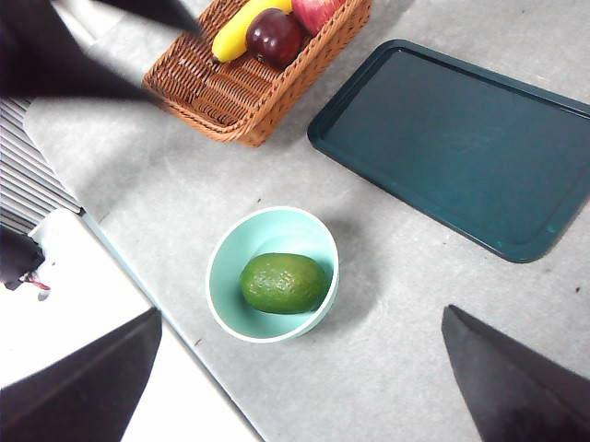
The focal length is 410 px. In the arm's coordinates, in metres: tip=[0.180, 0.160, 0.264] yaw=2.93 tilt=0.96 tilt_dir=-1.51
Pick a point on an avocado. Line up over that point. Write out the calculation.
Avocado: pixel (284, 283)
Where the gripper would land: (412, 411)
Gap right in the image ≈ -0.083 m
Gap up in the image ≈ 0.093 m
Image right, in the arm's axes = (cos(yaw), sin(yaw)) = (cos(2.93), sin(2.93)) = (-0.978, 0.210)
Image up, in the arm's axes = (-sin(yaw), cos(yaw)) = (-0.210, -0.978)
Move = gap right × image right + gap up × image up = -0.083 × (-0.978, 0.210) + 0.093 × (-0.210, -0.978) = (0.062, -0.108) m
Target = tip + move = (0.180, 0.160) + (0.062, -0.108) = (0.242, 0.052) m
Distance to move = √(0.062² + (-0.108)²) = 0.125 m
Lined up to begin with (within 0.02 m)? 0.125 ≥ 0.02, so no
